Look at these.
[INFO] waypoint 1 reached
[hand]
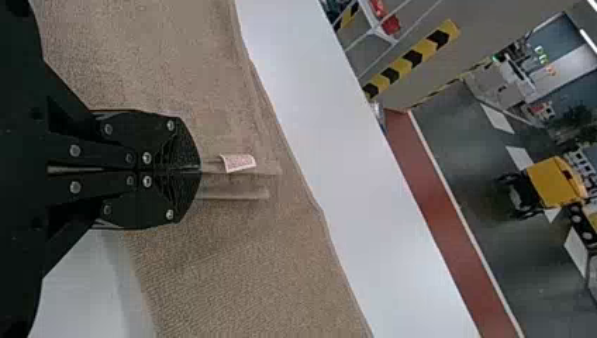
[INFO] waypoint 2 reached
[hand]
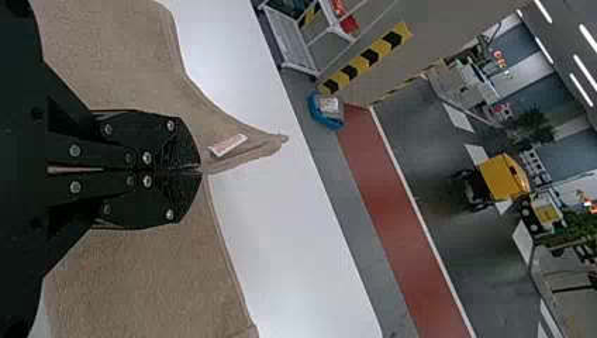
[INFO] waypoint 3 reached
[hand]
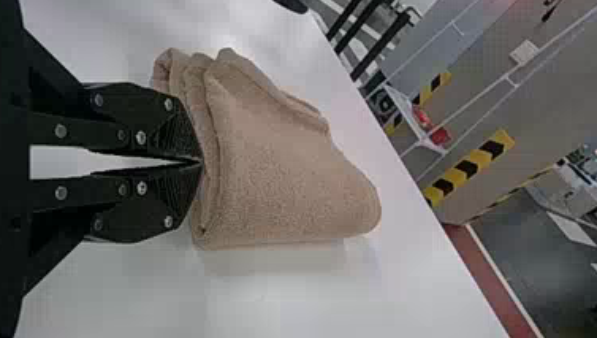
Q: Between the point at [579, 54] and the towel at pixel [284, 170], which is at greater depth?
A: Between the point at [579, 54] and the towel at pixel [284, 170], the object deeper in the scene is the point at [579, 54].
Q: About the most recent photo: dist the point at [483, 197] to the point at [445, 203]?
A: The point at [483, 197] and the point at [445, 203] sit about 33.2 centimetres from each other.
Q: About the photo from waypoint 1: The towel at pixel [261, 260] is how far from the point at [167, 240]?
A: The real-world distance between the point at [167, 240] and the towel at pixel [261, 260] is approximately 7.9 centimetres.
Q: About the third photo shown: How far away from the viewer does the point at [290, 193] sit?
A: The camera is separated from the point at [290, 193] by 29.0 centimetres.
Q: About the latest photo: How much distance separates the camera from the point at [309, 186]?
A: The distance from the camera to the point at [309, 186] is 30.6 centimetres.
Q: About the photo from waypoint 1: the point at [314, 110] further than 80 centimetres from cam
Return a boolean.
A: false
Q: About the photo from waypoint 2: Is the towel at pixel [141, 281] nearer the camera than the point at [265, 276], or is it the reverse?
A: Of the towel at pixel [141, 281] and the point at [265, 276], the camera is closer to the towel at pixel [141, 281].
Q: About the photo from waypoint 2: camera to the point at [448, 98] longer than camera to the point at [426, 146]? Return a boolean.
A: true
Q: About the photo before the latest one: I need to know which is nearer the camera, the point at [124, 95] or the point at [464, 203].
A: The nearer to the camera, of the point at [124, 95] and the point at [464, 203], is the point at [124, 95].
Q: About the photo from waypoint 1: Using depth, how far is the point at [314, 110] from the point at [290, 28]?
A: Going straight from the point at [314, 110] to the point at [290, 28] covers 15.0 centimetres.
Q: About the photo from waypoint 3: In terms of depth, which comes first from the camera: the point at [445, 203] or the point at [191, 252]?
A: Of the point at [445, 203] and the point at [191, 252], the lower depth value goes to the point at [191, 252].
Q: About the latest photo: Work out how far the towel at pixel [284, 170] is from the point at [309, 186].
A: The 3D distance between the towel at pixel [284, 170] and the point at [309, 186] comes to 2.8 centimetres.
